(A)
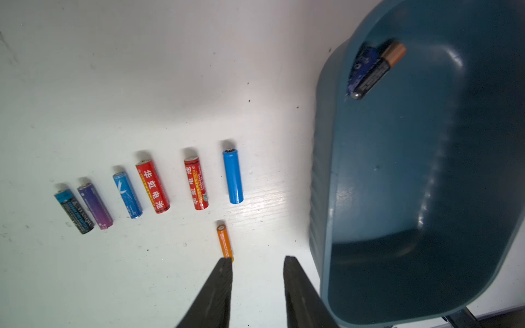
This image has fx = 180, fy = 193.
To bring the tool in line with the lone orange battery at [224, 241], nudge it left.
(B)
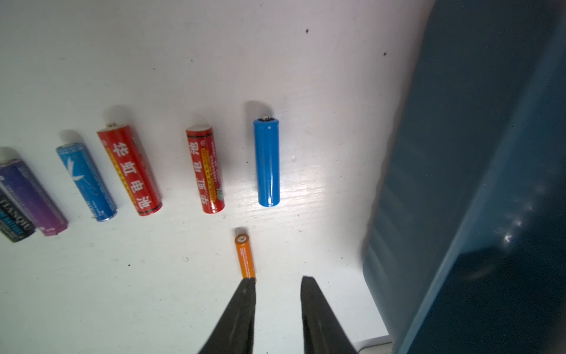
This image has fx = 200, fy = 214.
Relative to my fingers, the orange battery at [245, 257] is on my left.
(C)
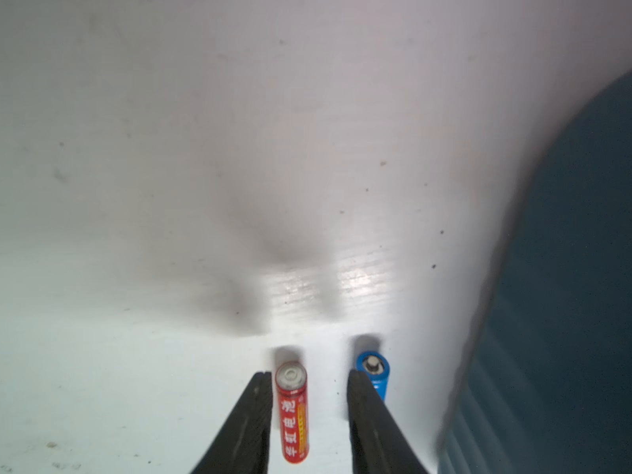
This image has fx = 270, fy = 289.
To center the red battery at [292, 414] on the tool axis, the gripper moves 0.3 in left and 0.9 in down.
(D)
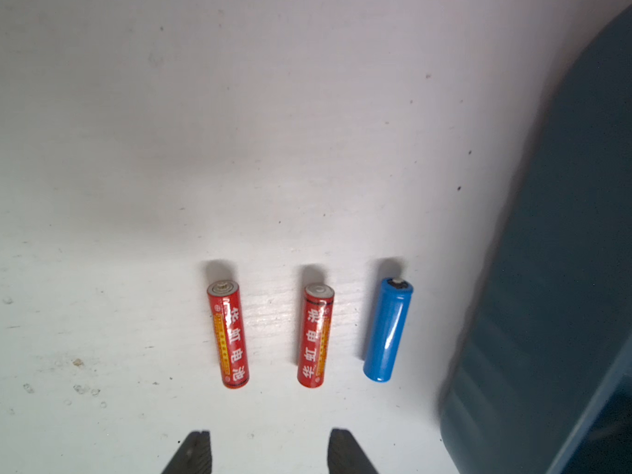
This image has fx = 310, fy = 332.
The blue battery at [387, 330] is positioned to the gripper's right.
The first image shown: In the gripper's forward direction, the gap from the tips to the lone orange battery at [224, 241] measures 2.9 in.
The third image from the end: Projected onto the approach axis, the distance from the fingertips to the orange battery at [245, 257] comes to 1.5 in.
